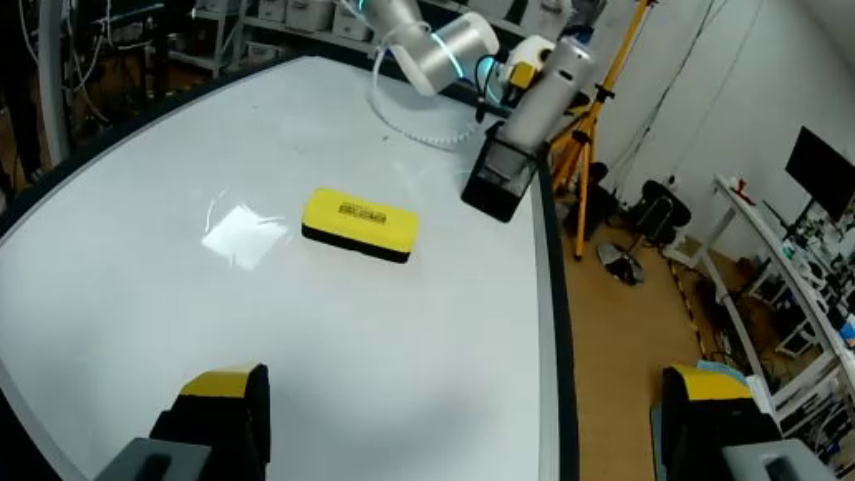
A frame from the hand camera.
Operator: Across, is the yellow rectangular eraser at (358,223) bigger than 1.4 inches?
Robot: yep
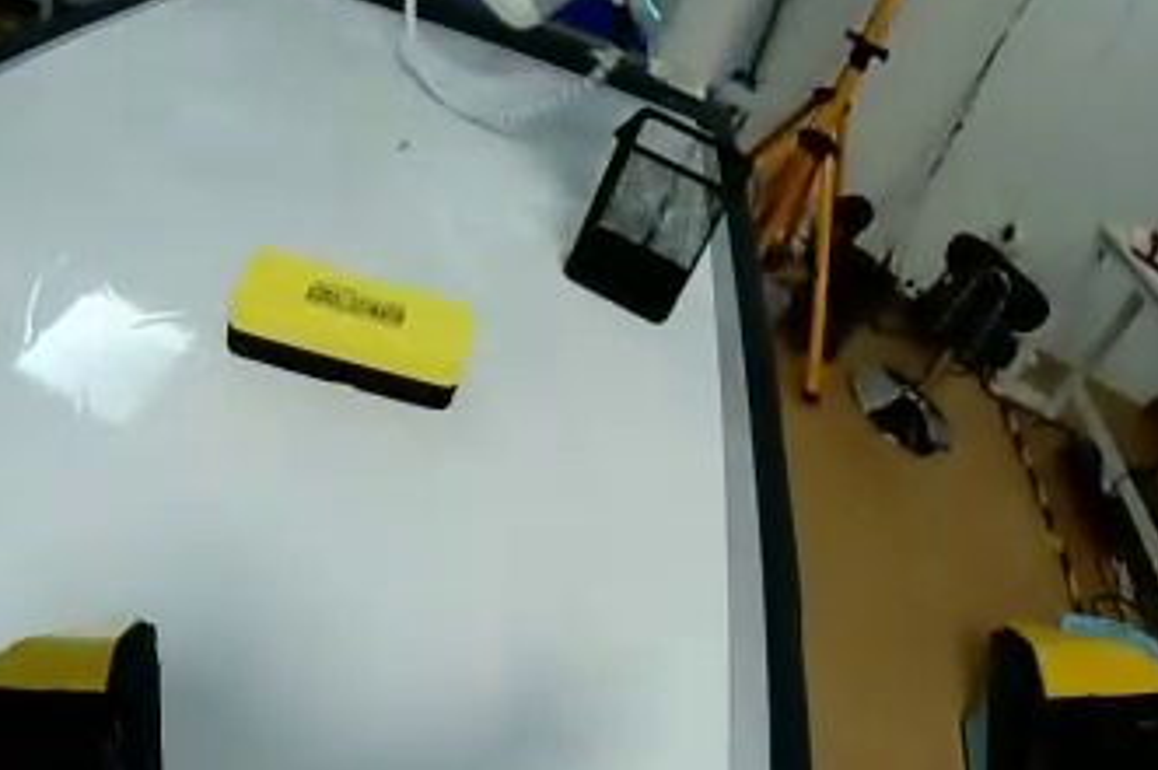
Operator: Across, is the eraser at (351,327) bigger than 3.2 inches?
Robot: nope
